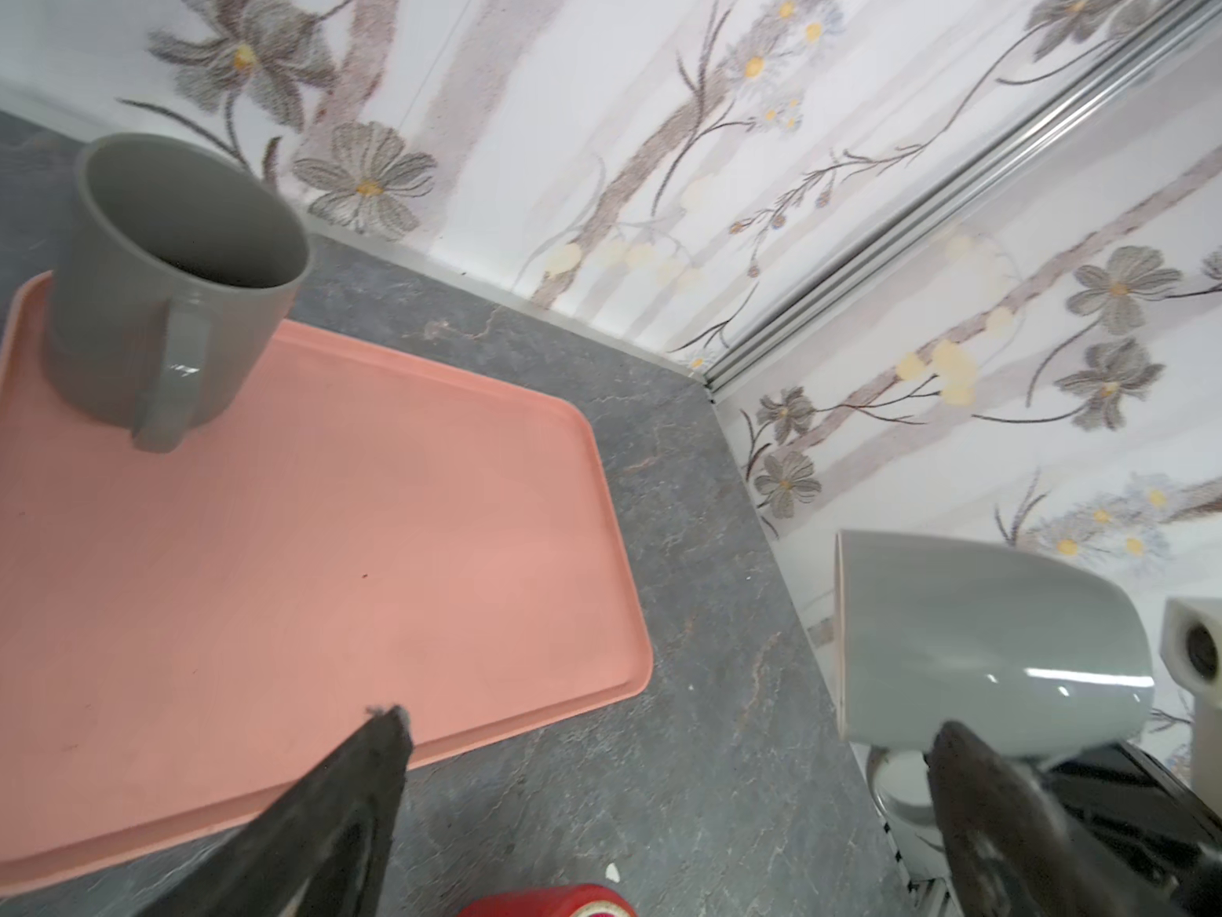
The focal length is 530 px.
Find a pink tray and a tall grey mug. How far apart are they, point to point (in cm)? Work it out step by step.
Pink tray: pixel (370, 546), depth ≈ 32.8 cm
Tall grey mug: pixel (134, 339), depth ≈ 22.4 cm
Gap across the image ≈ 11.0 cm
Depth gap = 32.8 - 22.4 = 10.4 cm
Straight-line distance = √(gap across the image² + depth gap²) = √(11.0² + 10.4²) = 15.1 cm
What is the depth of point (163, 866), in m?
0.211
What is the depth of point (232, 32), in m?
0.344
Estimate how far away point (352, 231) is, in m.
0.465
